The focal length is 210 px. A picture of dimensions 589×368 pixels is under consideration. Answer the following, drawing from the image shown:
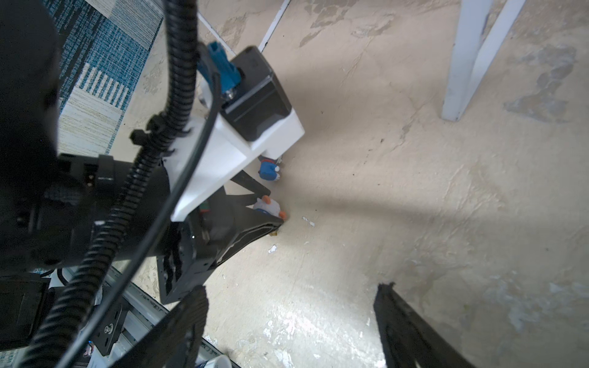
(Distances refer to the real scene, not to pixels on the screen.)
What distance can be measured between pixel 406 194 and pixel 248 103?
14.4 cm

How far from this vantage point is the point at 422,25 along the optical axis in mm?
207

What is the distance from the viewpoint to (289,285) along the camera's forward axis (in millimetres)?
202

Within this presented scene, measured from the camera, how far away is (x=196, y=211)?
128 mm

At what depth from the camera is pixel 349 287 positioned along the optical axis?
0.176 m

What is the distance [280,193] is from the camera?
0.237m

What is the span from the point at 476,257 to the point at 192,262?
0.183 meters

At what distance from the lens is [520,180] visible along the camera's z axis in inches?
5.55

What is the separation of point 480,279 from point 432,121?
117mm

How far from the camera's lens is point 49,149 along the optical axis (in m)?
0.070

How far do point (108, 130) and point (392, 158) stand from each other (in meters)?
0.770

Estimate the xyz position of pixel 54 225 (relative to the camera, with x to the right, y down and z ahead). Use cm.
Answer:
(-10.6, 1.8, 9.2)

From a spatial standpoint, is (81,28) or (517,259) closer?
(517,259)

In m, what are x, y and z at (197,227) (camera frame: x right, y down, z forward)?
(-0.055, 0.025, 0.122)

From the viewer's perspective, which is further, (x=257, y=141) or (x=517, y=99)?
(x=517, y=99)

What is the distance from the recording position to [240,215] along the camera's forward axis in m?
0.153

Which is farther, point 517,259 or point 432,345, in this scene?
point 517,259

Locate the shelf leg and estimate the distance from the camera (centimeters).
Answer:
[468, 63], 11.7 centimeters
